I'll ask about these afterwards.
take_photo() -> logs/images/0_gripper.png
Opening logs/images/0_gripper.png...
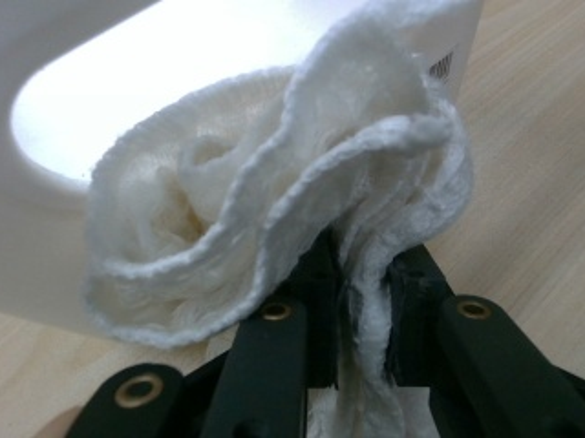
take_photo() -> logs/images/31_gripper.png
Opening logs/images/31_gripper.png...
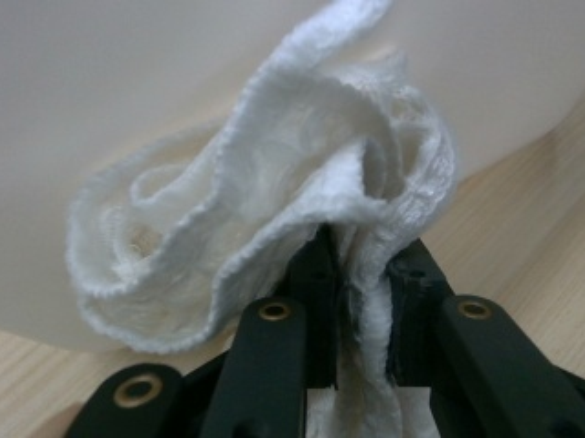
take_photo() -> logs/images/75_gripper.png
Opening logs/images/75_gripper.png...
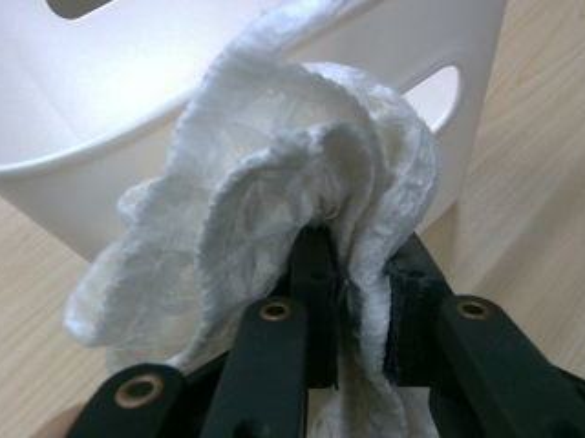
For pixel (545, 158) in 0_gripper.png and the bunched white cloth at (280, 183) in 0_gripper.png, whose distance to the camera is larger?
pixel (545, 158) in 0_gripper.png

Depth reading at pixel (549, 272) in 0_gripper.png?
135mm

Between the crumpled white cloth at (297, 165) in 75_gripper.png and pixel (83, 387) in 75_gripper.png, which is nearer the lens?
the crumpled white cloth at (297, 165) in 75_gripper.png

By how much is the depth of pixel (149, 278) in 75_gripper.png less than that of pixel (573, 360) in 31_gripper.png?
36mm

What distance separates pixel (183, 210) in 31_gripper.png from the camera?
85mm

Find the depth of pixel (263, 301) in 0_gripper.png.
76mm

